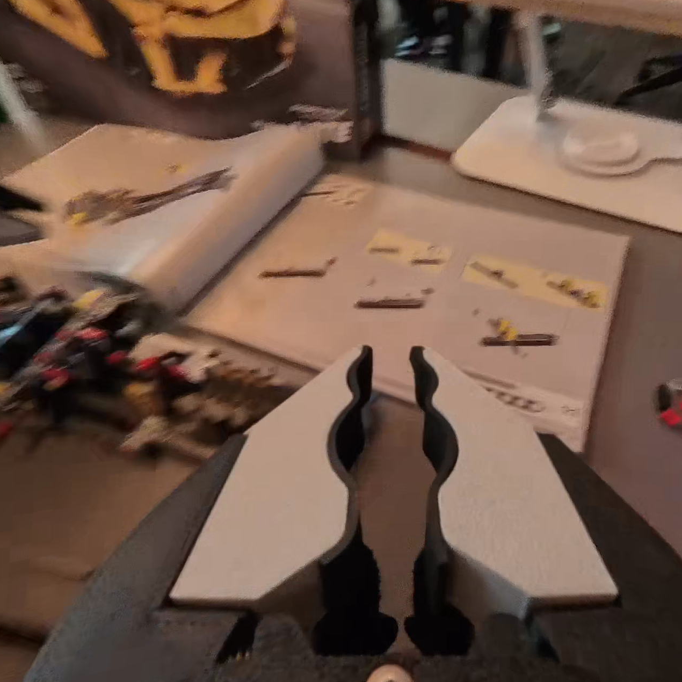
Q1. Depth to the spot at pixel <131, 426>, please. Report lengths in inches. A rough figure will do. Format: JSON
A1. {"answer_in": 10}

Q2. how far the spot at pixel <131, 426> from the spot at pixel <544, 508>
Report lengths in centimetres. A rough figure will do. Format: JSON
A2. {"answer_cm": 23}

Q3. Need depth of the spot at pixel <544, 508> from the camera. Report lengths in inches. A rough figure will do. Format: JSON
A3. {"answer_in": 3}

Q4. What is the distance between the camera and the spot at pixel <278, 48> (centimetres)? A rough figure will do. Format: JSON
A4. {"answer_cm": 38}

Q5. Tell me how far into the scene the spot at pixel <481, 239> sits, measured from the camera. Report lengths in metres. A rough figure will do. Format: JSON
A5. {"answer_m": 0.33}

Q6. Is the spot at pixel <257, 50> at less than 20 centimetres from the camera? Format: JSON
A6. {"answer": false}

